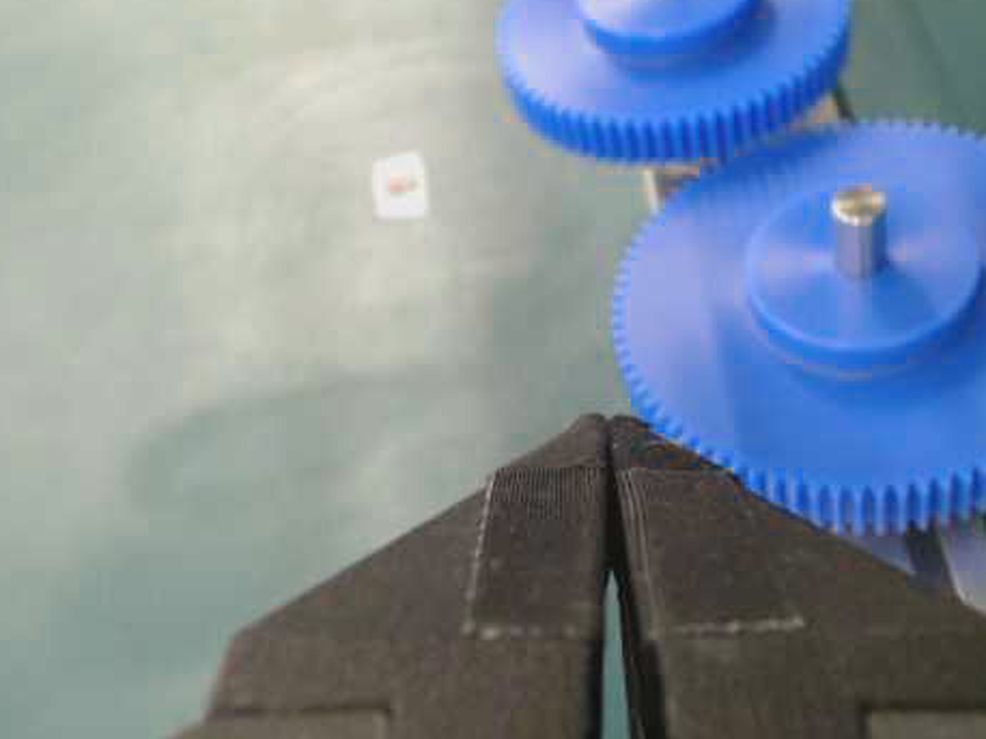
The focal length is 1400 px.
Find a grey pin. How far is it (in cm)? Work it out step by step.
Position in the image: (855, 233)
Edge pixels: (857, 186), (857, 279)
Apparent span = 279 − 186 = 93 px
True span ≈ 2.1 cm
Distance from the camera = focal length × true span / apparent span = 1400 × 2.1 / 93 = 31.6 cm
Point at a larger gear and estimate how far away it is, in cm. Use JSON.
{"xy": [870, 319], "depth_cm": 31.5}
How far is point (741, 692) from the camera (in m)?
0.088
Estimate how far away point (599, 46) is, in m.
0.365
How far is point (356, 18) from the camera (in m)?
0.525
